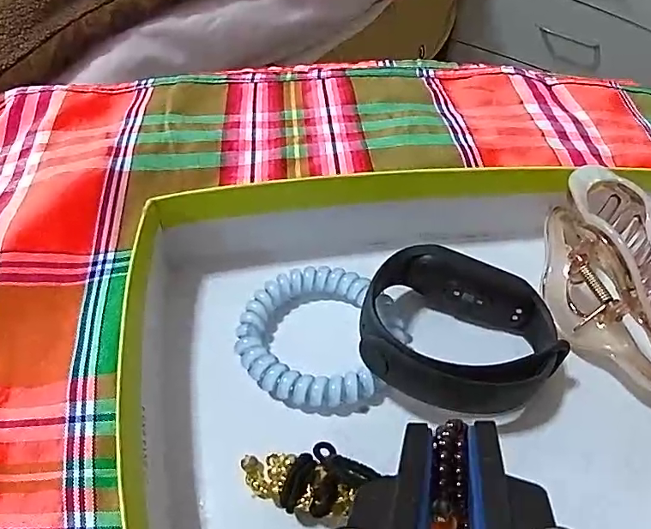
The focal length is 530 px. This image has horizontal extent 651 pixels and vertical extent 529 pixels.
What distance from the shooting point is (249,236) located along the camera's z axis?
189 mm

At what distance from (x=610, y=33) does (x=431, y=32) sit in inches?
11.52

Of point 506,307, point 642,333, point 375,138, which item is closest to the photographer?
point 642,333

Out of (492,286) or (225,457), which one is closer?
(225,457)

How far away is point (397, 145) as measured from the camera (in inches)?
9.44

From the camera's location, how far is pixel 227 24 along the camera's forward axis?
0.44 meters

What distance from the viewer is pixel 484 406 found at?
0.473 feet

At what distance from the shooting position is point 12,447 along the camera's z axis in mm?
145

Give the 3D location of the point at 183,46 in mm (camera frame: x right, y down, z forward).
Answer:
(-128, -182, 412)

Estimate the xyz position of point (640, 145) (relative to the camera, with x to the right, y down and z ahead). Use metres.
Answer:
(0.178, -0.073, 0.261)

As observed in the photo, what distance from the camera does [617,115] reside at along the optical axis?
11.02 inches

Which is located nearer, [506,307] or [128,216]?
[506,307]

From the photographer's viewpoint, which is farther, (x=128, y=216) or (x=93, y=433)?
(x=128, y=216)

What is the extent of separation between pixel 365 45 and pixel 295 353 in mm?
584

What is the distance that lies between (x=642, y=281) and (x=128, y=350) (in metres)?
0.16

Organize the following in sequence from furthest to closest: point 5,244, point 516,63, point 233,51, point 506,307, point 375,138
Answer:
point 516,63 > point 233,51 > point 375,138 > point 5,244 > point 506,307

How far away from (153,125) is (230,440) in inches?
6.38

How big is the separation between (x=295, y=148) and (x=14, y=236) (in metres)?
0.13

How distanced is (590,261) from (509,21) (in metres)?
0.76

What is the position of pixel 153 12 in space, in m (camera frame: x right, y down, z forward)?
(-0.154, -0.210, 0.395)

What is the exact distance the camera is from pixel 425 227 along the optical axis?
0.20 metres

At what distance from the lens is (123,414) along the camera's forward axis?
0.12 m

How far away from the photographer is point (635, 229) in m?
0.17
